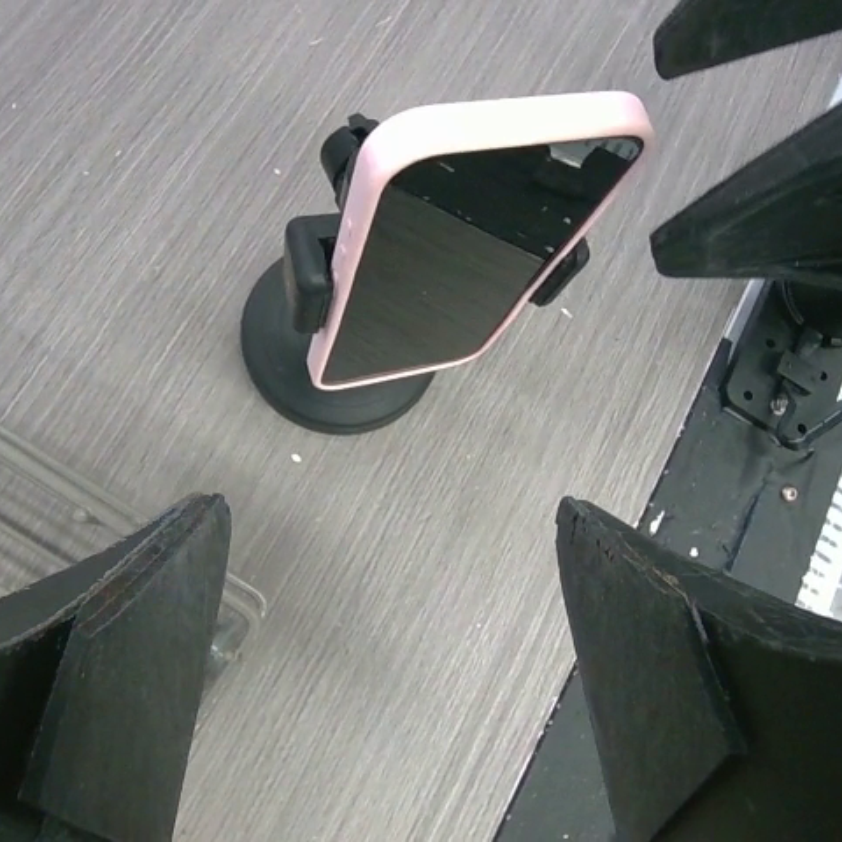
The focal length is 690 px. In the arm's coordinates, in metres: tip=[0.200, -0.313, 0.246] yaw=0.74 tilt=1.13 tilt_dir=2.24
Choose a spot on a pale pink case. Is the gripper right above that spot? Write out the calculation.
Pale pink case: pixel (423, 132)
Spot straight below the gripper: (333, 561)
Gap right in the picture ≈ 0.004 m
Gap up in the picture ≈ 0.078 m
Picture right, in the arm's axes = (cos(yaw), sin(yaw)) = (cos(0.74), sin(0.74)) = (0.738, 0.674)
Picture up, in the arm's axes = (-sin(yaw), cos(yaw)) = (-0.674, 0.738)
Move = gap right * picture right + gap up * picture up = 0.004 * (0.738, 0.674) + 0.078 * (-0.674, 0.738) = (-0.050, 0.060) m
New position = tip + move = (0.200, -0.313) + (-0.050, 0.060) = (0.150, -0.253) m
Distance to move = sqrt((-0.050)^2 + 0.060^2) = 0.078 m
Lined up (within 0.02 m)? 0.078 >= 0.02, so no
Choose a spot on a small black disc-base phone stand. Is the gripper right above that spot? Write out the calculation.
Small black disc-base phone stand: pixel (283, 385)
Spot straight below the gripper: (333, 561)
Gap right in the picture ≈ -0.029 m
Gap up in the picture ≈ 0.091 m
Picture right, in the arm's axes = (cos(yaw), sin(yaw)) = (cos(0.74), sin(0.74)) = (0.738, 0.674)
Picture up, in the arm's axes = (-sin(yaw), cos(yaw)) = (-0.674, 0.738)
Move = gap right * picture right + gap up * picture up = -0.029 * (0.738, 0.674) + 0.091 * (-0.674, 0.738) = (-0.083, 0.048) m
New position = tip + move = (0.200, -0.313) + (-0.083, 0.048) = (0.117, -0.265) m
Distance to move = sqrt((-0.083)^2 + 0.048^2) = 0.096 m
Lined up (within 0.02 m)? 0.096 >= 0.02, so no
